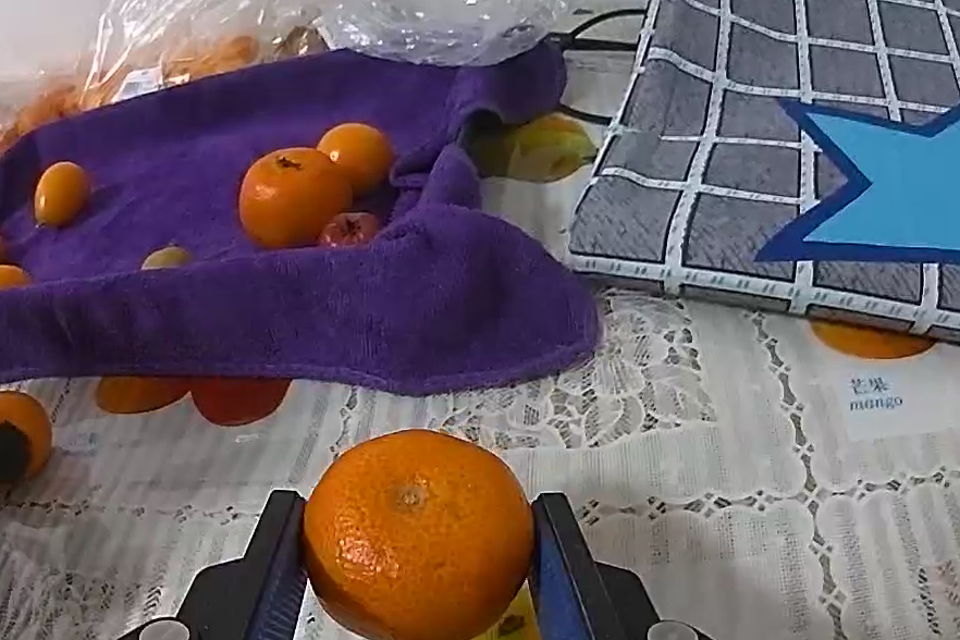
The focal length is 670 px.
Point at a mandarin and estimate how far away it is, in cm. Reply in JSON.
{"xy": [416, 550], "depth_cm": 10.0}
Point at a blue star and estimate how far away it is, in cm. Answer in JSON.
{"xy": [906, 155], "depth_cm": 19.3}
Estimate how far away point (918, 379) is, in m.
0.15
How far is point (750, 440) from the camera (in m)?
0.15
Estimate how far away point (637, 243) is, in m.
0.19
